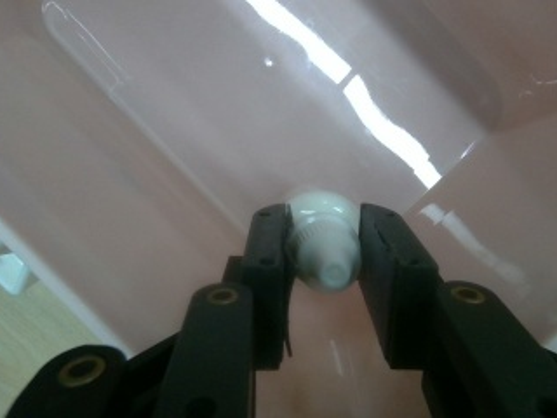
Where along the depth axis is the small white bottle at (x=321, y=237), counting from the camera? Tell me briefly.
The distance between the lens and the small white bottle at (x=321, y=237) is 9.4 cm.
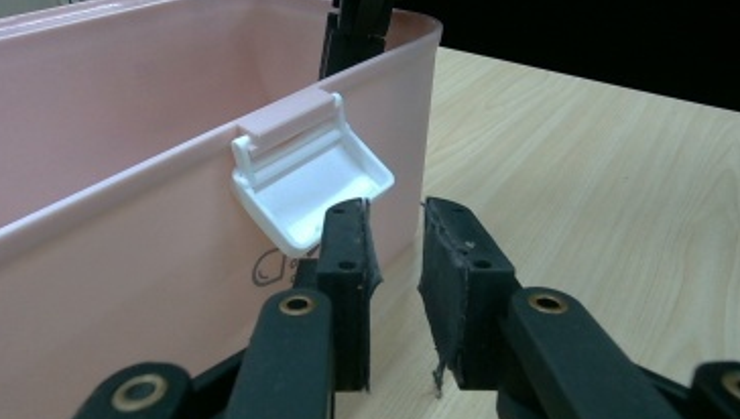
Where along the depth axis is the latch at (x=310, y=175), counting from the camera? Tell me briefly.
The distance between the lens and the latch at (x=310, y=175) is 14.3 cm.
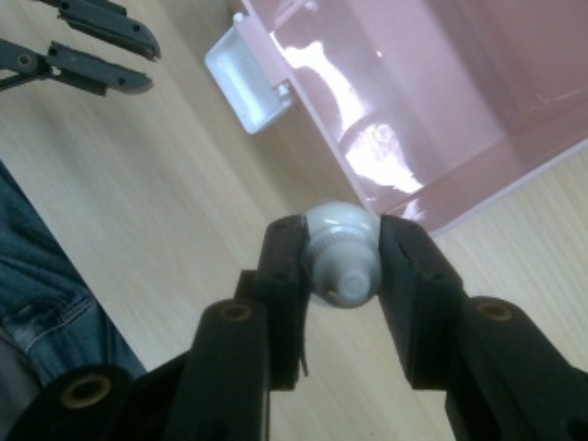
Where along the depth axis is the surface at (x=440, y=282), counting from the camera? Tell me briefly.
The distance between the lens and the surface at (x=440, y=282) is 7.0 cm.
